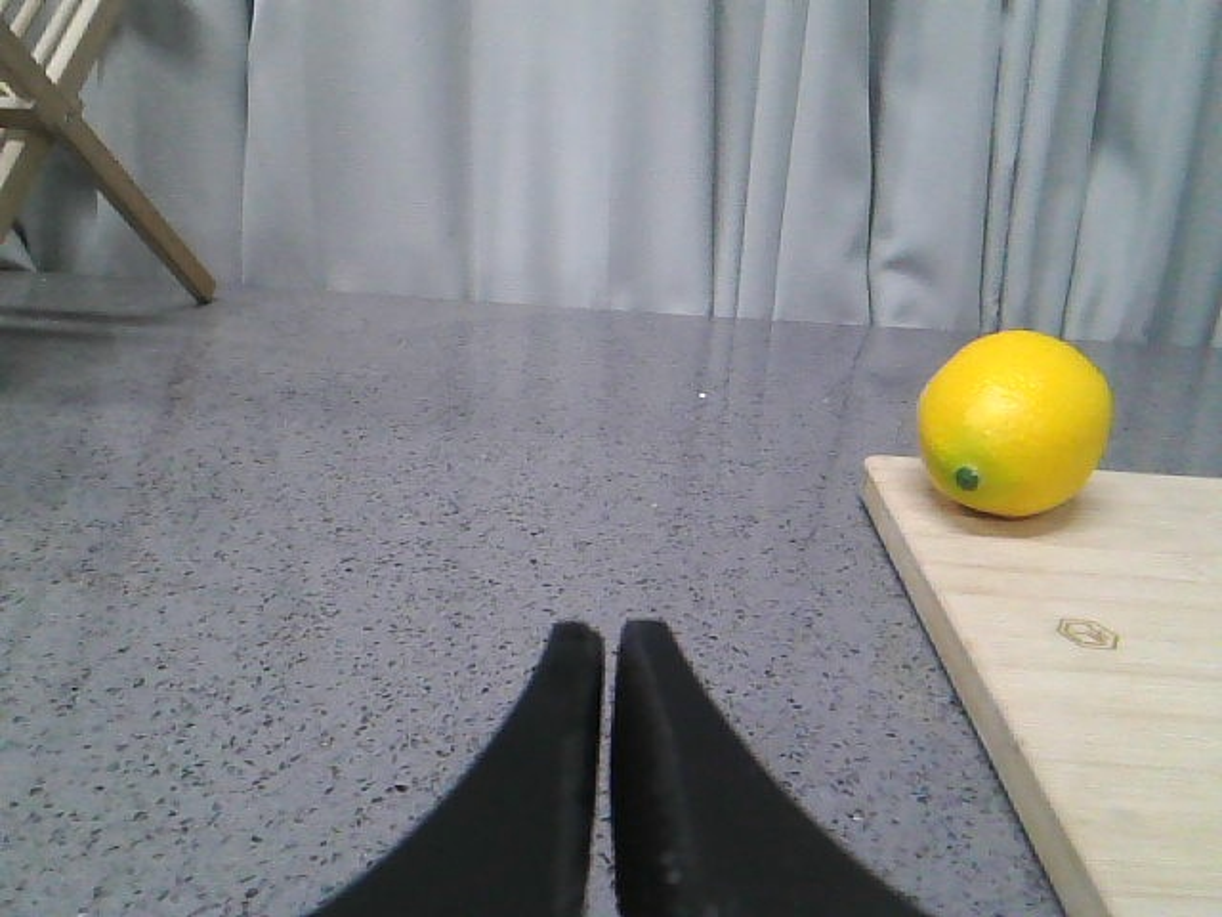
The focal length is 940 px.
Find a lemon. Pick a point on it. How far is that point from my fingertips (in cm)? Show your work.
Where the fingertips would meet: at (609, 688), depth ≈ 11.6 cm
Lemon: at (1016, 411), depth ≈ 33.6 cm
Ahead = object depth - fingertip depth = 33.6 - 11.6 = 22.0 cm
Right of the fingertips ≈ 14.4 cm
Down from the fingertips ≈ -3.6 cm
Distance = √(ahead² + right² + down²) = √(22.0² + 14.4² + (-3.6)²) = 26.5 cm
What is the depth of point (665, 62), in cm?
67.2
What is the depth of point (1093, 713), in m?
0.25
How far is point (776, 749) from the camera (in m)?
0.26
